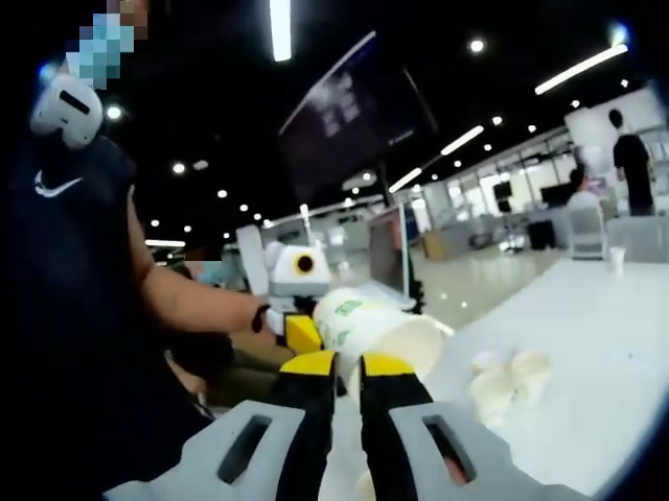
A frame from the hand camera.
Which is nearer in depth, the surface at [468, 168] or the surface at [256, 269]? Answer in JSON.
=> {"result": "surface at [468, 168]"}
At what distance from the camera does the surface at [254, 230] appear, in meters? Answer in JSON.
=> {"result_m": 6.40}
i need the depth for the surface at [351, 265]
Use meters. Answer in JSON.
=> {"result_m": 6.16}
Depth of the surface at [457, 251] from the viewer, in meters? Answer in JSON.
=> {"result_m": 4.90}
